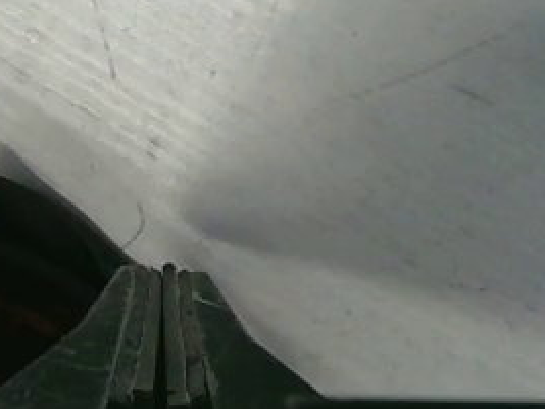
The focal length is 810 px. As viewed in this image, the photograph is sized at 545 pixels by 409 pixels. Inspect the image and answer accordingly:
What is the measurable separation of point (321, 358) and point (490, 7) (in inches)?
3.30

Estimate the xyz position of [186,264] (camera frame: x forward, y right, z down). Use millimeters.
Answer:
(171, -18, 13)

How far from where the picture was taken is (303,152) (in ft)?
0.483

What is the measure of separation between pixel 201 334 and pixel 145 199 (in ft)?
0.216

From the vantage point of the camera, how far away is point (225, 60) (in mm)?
140

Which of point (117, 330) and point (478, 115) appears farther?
point (478, 115)

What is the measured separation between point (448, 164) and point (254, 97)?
35mm

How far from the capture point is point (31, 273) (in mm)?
158

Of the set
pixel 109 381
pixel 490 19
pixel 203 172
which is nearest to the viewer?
pixel 109 381

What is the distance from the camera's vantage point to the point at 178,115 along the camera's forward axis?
5.89 inches

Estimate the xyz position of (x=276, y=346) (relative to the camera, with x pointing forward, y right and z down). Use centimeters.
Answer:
(17.7, 0.0, 3.0)

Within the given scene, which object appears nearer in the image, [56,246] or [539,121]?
[539,121]

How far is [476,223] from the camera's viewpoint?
14.7 centimetres

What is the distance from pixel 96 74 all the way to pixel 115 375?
77 millimetres

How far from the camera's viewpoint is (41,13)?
0.473 feet

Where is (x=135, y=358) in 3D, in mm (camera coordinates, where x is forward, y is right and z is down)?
(94, -16, 18)

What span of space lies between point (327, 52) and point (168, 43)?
29 mm

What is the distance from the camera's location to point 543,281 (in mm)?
150

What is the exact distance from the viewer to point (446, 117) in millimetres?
136

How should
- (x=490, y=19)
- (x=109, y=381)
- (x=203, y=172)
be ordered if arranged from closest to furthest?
(x=109, y=381) → (x=490, y=19) → (x=203, y=172)

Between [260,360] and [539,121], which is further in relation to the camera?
[539,121]

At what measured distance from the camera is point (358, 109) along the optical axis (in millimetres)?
139
